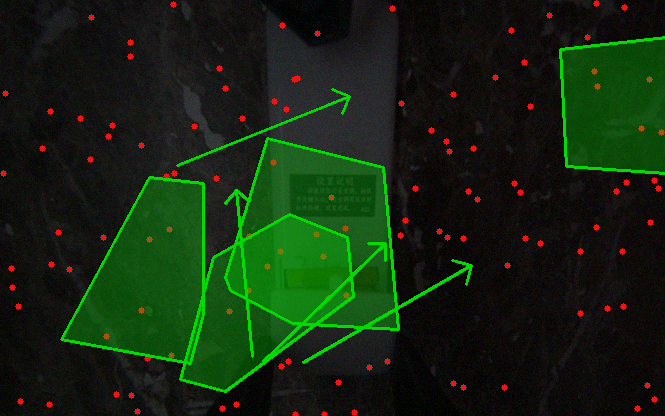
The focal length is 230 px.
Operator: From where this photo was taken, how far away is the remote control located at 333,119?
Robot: 3.8 inches.
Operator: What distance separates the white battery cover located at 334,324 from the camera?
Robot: 3.4 inches.
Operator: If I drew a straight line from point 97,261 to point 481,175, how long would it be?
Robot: 7.9 inches.
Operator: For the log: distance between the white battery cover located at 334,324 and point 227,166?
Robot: 3.3 inches.
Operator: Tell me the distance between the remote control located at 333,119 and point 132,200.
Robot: 4.1 inches.
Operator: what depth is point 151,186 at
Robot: 4.4 inches.
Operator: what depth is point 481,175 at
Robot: 4.8 inches.
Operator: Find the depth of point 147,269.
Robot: 4.7 inches.
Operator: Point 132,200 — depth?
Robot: 4.5 inches.
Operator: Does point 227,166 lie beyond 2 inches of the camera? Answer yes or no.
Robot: Yes.
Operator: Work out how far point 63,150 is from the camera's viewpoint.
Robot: 4.2 inches.
